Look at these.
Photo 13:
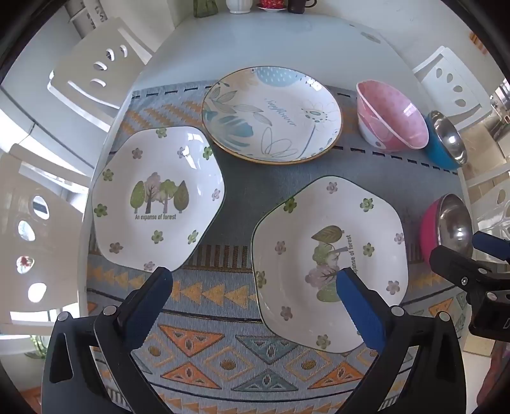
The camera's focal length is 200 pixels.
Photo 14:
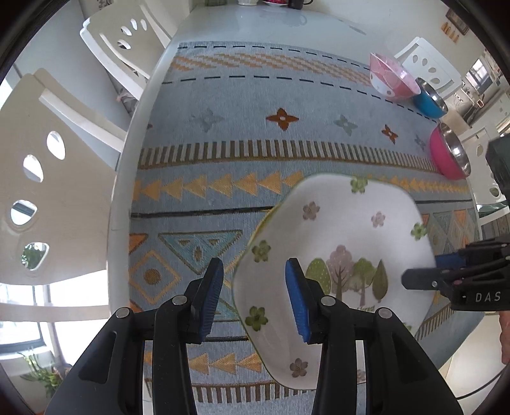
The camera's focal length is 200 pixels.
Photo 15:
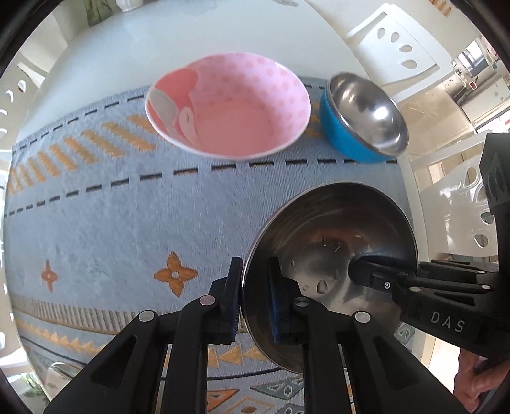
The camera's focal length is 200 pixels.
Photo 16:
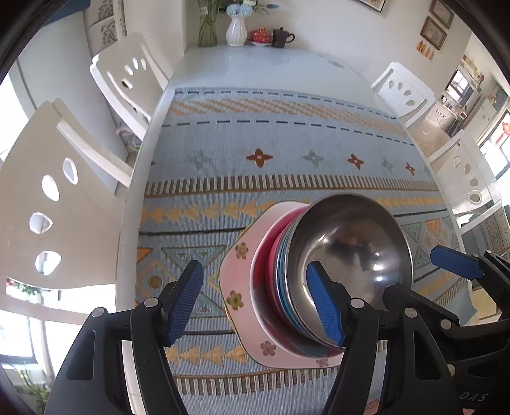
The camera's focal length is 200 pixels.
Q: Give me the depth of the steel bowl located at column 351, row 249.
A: 15.6 cm.
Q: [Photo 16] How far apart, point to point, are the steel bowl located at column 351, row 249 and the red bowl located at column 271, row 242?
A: 7.3 cm.
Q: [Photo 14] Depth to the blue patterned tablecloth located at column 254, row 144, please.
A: 21.9 cm.
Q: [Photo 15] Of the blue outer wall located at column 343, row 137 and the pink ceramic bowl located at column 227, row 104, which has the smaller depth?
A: The blue outer wall.
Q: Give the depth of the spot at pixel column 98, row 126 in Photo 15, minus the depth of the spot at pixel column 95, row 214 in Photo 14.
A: -6.5 cm.
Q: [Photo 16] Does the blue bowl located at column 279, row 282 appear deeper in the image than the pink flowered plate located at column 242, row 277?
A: No.
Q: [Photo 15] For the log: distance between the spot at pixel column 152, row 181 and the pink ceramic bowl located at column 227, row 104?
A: 12.3 cm.
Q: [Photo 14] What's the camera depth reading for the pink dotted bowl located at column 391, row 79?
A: 23.0 cm.
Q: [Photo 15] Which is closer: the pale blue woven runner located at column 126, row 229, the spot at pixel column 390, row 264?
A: The spot at pixel column 390, row 264.
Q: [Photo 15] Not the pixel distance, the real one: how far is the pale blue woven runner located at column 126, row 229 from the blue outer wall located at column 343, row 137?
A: 23.9 cm.
